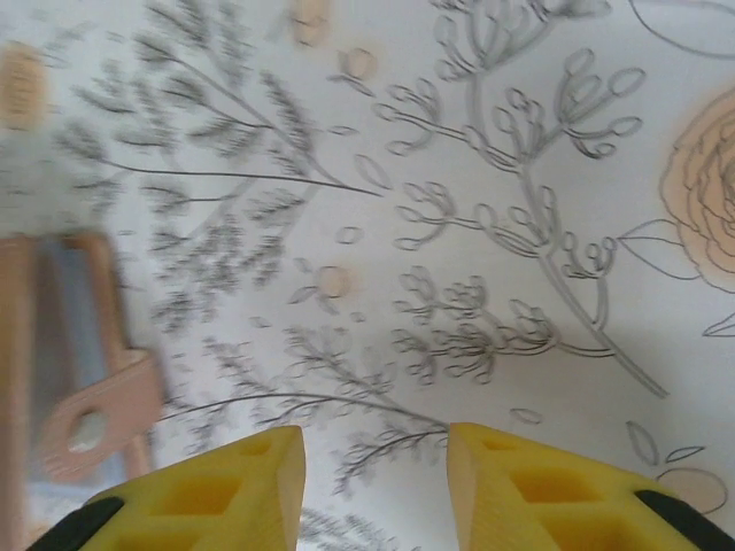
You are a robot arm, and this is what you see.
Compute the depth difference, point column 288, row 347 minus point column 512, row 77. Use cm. Roughly 3.5 cm farther from the camera.
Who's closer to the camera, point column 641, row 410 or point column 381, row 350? The nearer one is point column 641, row 410.
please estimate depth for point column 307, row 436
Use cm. I'd estimate 13.3 cm.
